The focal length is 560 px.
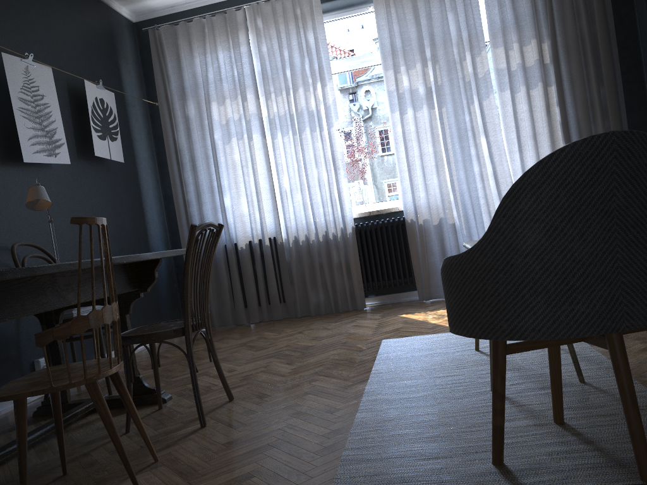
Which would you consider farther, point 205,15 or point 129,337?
point 205,15

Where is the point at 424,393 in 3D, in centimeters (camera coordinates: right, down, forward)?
(40, 56, 222)

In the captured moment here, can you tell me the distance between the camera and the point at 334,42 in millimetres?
5171

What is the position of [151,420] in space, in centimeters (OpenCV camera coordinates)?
(-75, 74, 244)

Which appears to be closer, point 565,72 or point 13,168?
point 13,168

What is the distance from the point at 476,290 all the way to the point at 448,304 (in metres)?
0.13

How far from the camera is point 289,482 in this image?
1600mm

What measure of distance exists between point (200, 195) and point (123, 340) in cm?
294

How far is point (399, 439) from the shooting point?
5.84 ft

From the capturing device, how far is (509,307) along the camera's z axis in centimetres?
136

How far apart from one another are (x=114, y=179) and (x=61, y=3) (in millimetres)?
1343

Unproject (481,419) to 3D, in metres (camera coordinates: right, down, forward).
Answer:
(0.52, 0.55, 1.84)

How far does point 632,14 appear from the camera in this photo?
4.52 meters

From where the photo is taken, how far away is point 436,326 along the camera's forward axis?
357 centimetres

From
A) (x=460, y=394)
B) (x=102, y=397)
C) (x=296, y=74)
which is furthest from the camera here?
(x=296, y=74)

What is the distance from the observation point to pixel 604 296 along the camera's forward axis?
4.21ft

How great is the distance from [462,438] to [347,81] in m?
4.08

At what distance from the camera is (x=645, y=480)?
1.30 m

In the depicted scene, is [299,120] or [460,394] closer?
[460,394]

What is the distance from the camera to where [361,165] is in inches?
200

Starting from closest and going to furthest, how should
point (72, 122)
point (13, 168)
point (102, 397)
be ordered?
point (102, 397) < point (13, 168) < point (72, 122)

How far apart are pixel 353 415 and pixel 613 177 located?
127 cm

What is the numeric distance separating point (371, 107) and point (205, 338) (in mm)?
3284
